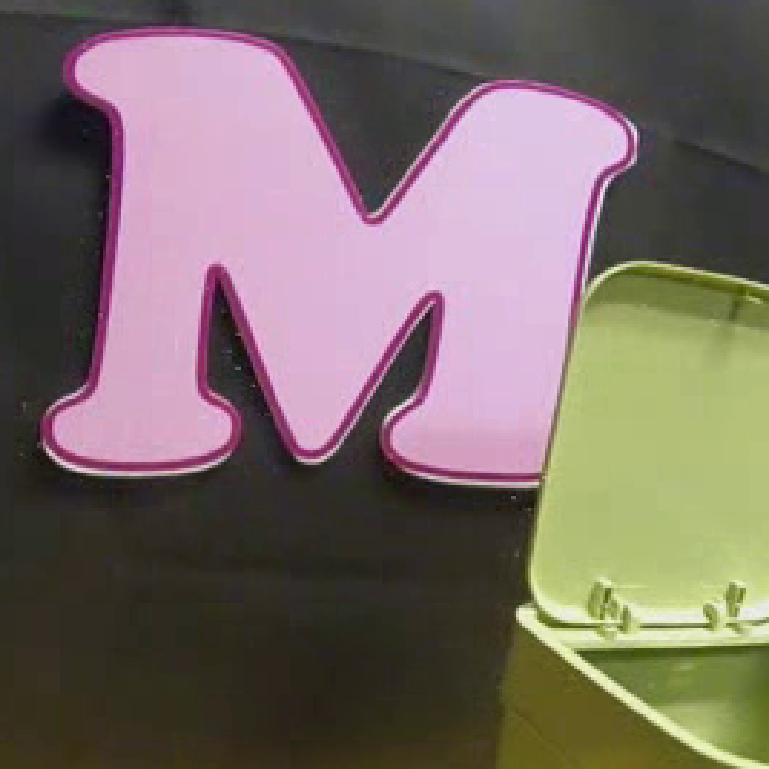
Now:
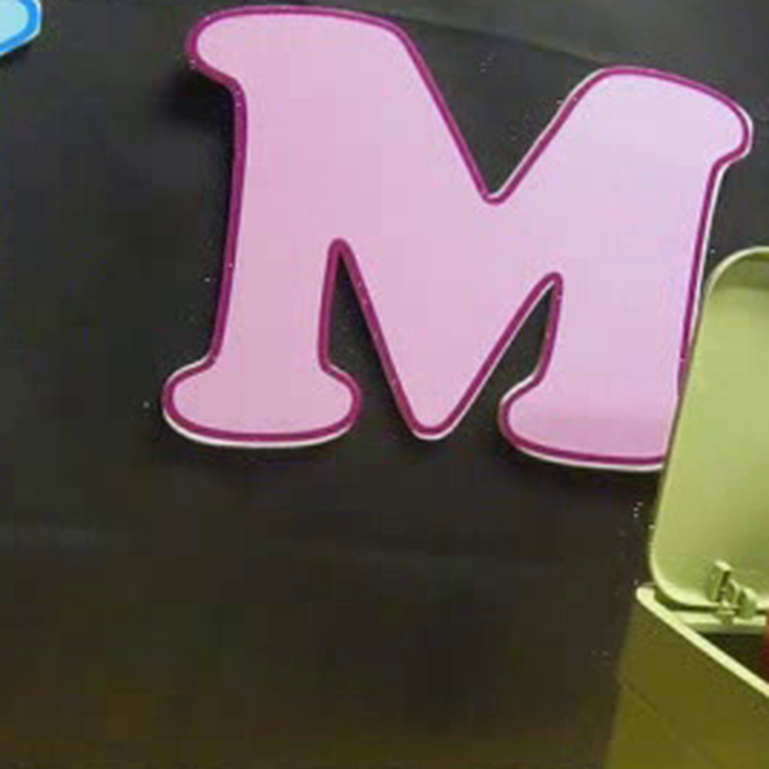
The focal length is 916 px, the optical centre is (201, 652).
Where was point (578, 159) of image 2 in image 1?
[459, 175]
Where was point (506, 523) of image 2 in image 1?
[387, 545]
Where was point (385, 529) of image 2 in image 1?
[266, 554]
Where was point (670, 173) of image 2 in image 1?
[552, 187]
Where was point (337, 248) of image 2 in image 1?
[214, 272]
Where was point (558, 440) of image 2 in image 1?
[440, 459]
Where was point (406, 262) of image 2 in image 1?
[284, 285]
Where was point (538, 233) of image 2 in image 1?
[418, 252]
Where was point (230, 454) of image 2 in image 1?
[110, 483]
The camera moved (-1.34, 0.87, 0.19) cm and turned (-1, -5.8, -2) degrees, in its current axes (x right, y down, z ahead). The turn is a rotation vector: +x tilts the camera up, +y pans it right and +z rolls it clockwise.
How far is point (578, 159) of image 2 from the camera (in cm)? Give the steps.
In image 1: (459, 175)
Lens distortion: too large to triangulate
Depth ≈ 43.2 cm
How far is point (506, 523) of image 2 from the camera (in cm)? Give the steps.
In image 1: (387, 545)
Lens distortion: too large to triangulate
Depth ≈ 55.9 cm
